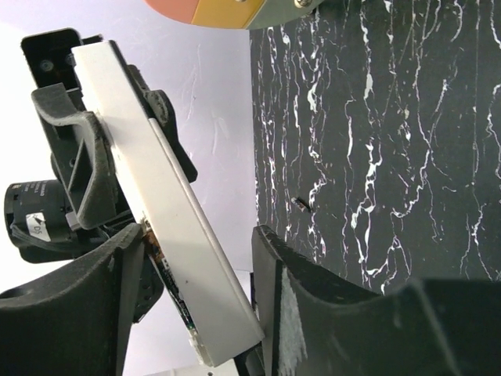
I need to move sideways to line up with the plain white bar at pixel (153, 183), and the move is 1.6 centimeters left.
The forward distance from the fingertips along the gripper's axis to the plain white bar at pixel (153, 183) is 0.6 centimeters.
